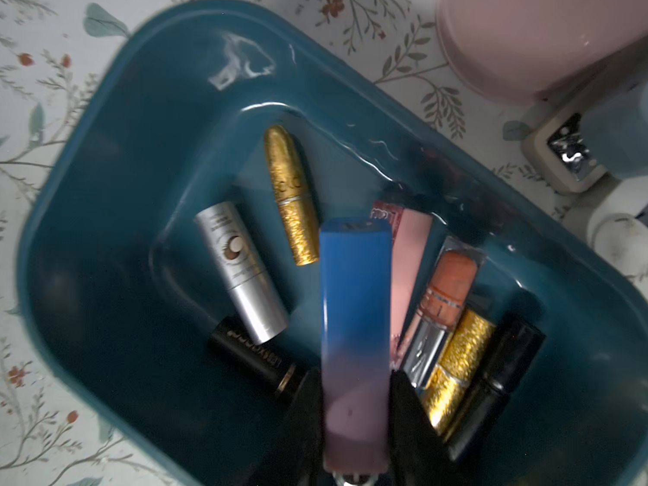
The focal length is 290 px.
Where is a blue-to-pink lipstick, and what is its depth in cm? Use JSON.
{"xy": [357, 309], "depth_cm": 7.8}
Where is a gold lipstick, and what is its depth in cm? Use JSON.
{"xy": [292, 197], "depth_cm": 15.7}
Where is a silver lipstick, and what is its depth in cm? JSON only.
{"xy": [242, 273], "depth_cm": 15.8}
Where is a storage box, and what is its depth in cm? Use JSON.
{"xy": [106, 219], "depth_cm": 14.1}
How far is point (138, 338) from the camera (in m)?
0.159
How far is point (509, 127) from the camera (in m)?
0.165
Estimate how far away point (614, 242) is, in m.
0.140
